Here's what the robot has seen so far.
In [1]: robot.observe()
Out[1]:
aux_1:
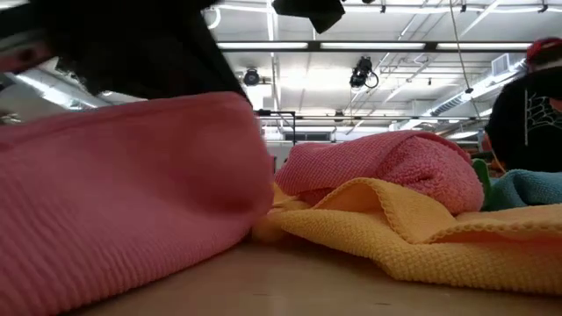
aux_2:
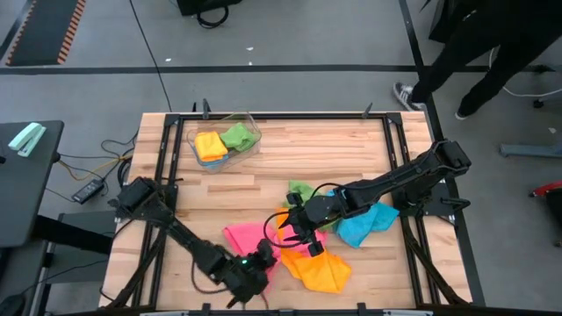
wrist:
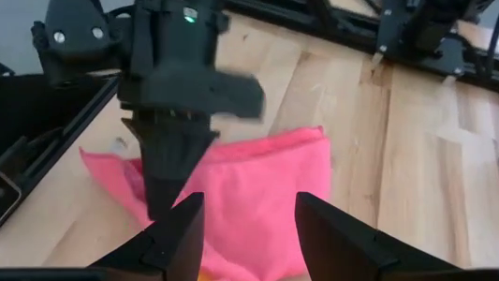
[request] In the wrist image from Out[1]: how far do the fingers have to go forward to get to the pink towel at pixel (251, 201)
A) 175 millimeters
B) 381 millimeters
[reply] A
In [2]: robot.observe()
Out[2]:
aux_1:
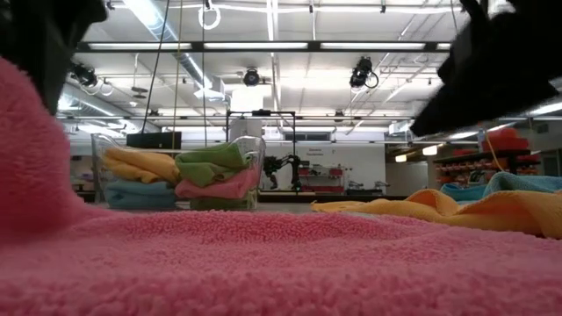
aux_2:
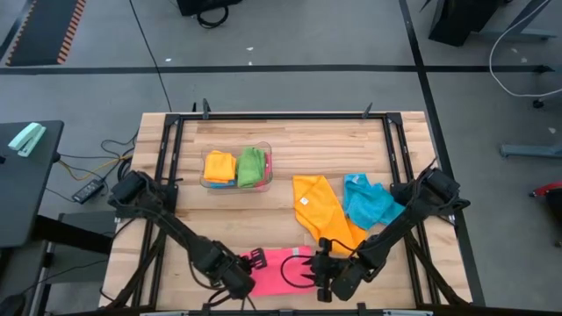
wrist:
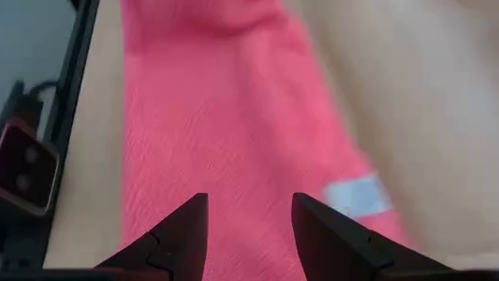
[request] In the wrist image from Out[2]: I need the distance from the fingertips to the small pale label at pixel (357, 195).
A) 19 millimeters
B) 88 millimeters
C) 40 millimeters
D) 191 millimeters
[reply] B
